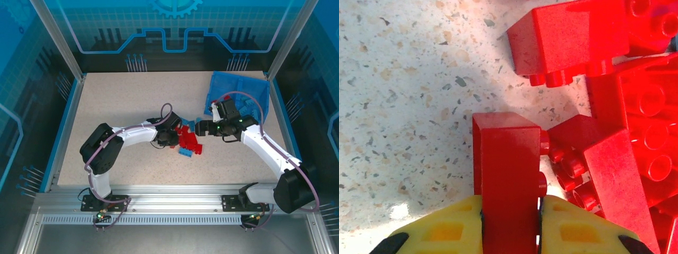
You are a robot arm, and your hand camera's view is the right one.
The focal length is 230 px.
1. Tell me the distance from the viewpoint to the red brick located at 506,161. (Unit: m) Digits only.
0.072
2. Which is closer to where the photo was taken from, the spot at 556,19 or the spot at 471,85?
spot at 556,19
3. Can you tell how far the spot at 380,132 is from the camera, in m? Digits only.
0.090
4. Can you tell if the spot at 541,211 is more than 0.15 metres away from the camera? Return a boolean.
False
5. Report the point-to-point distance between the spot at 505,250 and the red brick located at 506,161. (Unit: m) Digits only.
0.031
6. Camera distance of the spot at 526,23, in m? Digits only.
0.072
